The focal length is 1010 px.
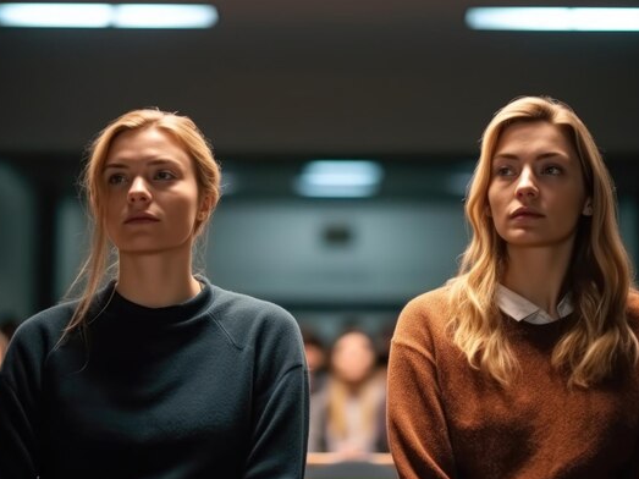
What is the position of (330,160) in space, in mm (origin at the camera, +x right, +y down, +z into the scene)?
(70, -503, 6470)

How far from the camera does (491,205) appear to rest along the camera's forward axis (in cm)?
197

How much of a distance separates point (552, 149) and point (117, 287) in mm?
884

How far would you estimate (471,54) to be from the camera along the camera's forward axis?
6088 millimetres

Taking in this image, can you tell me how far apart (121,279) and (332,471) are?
2.45 ft

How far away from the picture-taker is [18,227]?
6745mm

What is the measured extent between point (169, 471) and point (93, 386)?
216mm

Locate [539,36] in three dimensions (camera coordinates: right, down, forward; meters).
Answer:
(1.28, -1.18, 5.87)

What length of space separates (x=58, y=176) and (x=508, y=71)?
2.94 metres

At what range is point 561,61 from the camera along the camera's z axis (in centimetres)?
612

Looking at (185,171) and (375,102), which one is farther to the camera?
(375,102)

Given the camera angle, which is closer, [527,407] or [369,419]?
[527,407]

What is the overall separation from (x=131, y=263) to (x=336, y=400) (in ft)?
8.45

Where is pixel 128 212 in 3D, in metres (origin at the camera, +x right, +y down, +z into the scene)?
(-0.36, -0.05, 1.91)

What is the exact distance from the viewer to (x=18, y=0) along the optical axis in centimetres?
532

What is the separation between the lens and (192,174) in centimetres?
198

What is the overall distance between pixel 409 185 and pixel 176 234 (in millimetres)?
5234

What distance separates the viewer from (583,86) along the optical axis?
242 inches

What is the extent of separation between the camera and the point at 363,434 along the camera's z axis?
4292mm

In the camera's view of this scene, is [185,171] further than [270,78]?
No

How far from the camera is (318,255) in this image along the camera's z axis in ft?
26.2

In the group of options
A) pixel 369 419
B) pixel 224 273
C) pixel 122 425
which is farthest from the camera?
pixel 224 273

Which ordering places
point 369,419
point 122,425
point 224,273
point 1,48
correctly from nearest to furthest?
point 122,425 → point 369,419 → point 1,48 → point 224,273
